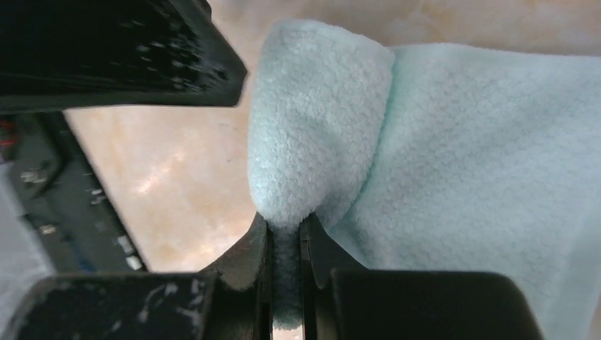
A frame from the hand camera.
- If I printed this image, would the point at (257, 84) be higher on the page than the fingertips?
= yes
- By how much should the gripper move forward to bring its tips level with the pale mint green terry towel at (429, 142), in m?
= 0.008
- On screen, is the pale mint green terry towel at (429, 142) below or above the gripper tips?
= above
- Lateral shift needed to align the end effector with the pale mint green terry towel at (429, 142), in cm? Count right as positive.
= 5.6
